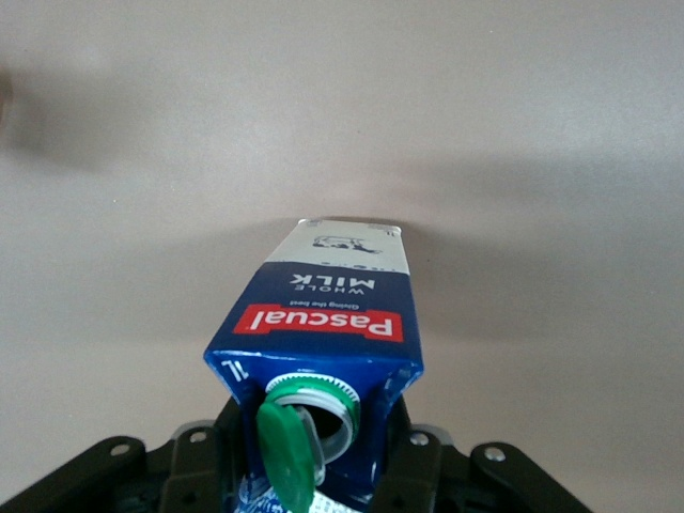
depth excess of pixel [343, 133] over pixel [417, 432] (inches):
8
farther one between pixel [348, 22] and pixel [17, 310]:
pixel [17, 310]
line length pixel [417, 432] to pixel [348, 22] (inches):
11
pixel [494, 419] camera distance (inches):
15
